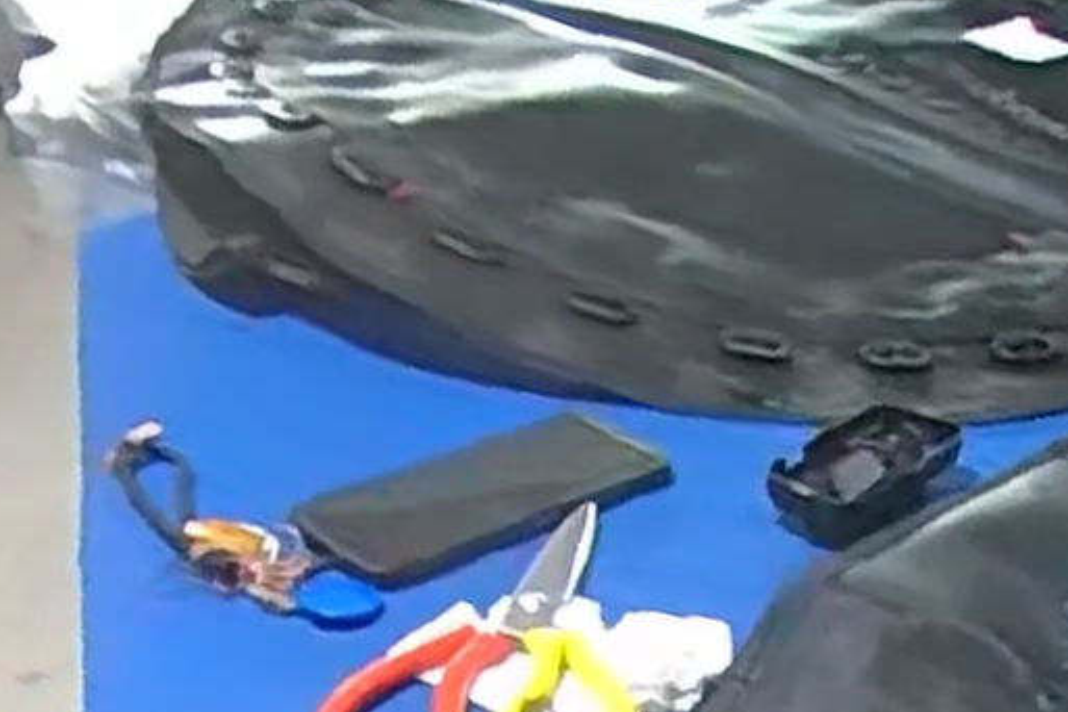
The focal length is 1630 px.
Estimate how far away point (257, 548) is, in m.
0.700
